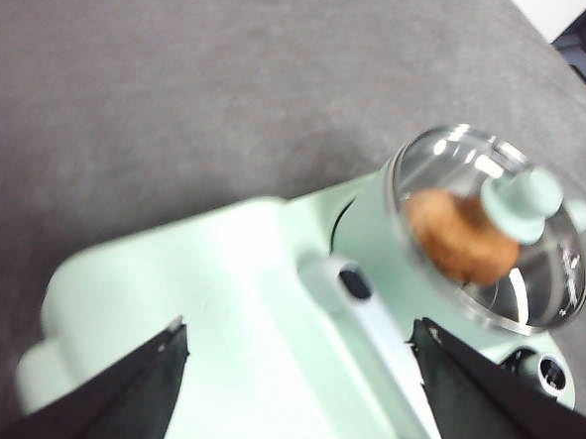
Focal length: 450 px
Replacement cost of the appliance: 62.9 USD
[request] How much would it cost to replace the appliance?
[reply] Replacing the appliance would cost 62.9 USD.
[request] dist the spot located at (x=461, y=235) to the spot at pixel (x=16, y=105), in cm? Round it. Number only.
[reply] 36
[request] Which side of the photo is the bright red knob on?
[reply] The knob is pale green, not red; it's on the right.
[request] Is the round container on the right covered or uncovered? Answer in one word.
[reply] Covered
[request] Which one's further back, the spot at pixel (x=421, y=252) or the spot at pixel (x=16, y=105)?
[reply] spot at pixel (x=16, y=105)
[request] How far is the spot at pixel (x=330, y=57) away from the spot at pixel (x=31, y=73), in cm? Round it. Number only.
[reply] 33
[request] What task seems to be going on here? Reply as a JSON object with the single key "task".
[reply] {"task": "handling a small kitchen appliance with food in its pot"}
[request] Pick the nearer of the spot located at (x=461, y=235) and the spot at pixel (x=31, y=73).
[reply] spot located at (x=461, y=235)
